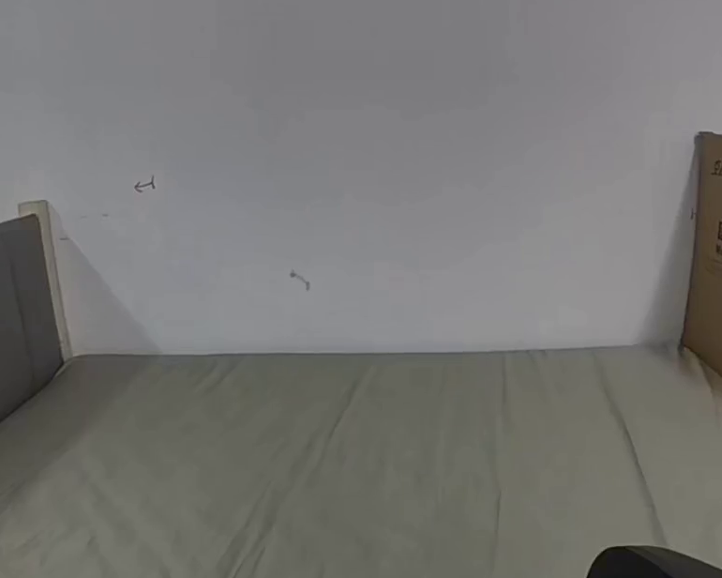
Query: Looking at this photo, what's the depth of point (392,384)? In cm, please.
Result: 100.5 cm
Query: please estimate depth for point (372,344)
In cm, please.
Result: 116.9 cm
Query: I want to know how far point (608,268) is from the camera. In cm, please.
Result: 113.4 cm
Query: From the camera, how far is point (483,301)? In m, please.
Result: 1.146 m
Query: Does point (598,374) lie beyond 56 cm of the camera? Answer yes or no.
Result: yes
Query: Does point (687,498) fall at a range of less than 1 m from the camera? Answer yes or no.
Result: yes
